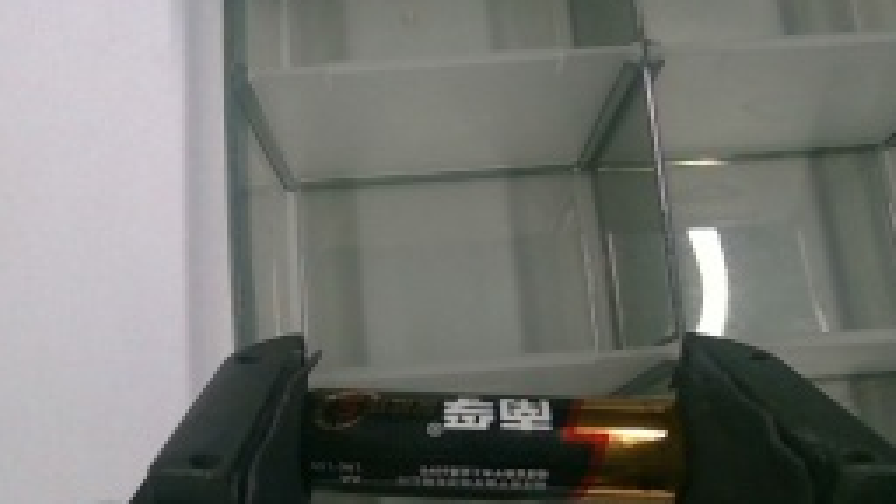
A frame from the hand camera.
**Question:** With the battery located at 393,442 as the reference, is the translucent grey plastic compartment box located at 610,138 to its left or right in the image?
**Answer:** right

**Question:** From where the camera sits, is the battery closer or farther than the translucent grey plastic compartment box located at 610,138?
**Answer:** closer

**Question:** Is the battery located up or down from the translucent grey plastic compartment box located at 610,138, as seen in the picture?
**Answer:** down

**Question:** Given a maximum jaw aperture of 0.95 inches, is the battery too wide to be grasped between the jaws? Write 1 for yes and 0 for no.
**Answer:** 0

